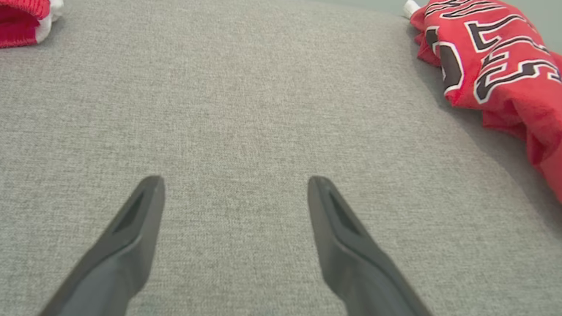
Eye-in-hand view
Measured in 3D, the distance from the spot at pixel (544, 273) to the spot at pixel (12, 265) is 0.25 m.
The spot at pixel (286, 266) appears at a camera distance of 0.16 m.
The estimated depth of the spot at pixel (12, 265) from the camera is 0.12 m.
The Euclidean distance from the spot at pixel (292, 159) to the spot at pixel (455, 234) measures 0.09 m.
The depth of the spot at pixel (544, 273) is 0.20 m.
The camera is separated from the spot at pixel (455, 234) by 0.20 m.
